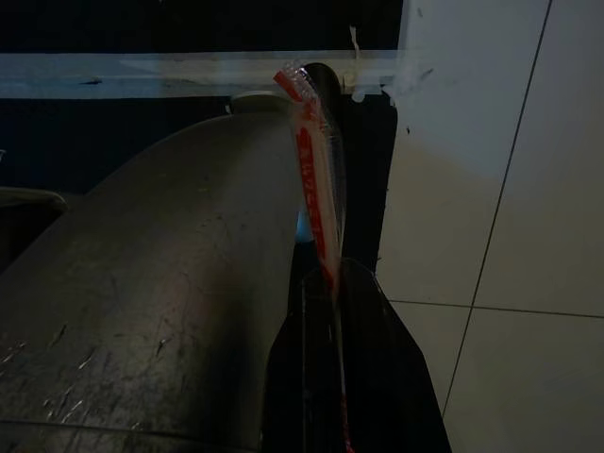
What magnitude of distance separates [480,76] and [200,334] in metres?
0.532

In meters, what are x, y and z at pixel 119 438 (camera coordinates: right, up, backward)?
(-0.034, -0.040, -0.070)

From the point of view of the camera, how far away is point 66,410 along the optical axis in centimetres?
7.0

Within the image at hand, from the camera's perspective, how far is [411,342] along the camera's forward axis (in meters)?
0.071

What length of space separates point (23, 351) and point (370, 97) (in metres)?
0.494

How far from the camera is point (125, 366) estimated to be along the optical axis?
0.078 metres

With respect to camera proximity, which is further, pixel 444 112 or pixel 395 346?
pixel 444 112

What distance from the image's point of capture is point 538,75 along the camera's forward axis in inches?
19.40

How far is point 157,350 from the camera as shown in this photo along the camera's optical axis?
0.253ft

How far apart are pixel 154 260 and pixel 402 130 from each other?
48.6 cm

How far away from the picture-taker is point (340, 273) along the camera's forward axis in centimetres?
9.0

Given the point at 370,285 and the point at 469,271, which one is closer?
the point at 370,285

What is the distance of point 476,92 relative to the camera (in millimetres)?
504

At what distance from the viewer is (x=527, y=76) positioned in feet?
1.623

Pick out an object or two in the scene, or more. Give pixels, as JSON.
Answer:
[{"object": "thin red-and-clear wrapper", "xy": [316, 179]}]

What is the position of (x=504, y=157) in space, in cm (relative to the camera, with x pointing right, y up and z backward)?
(28.3, 9.1, -53.3)

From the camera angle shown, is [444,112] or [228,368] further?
[444,112]
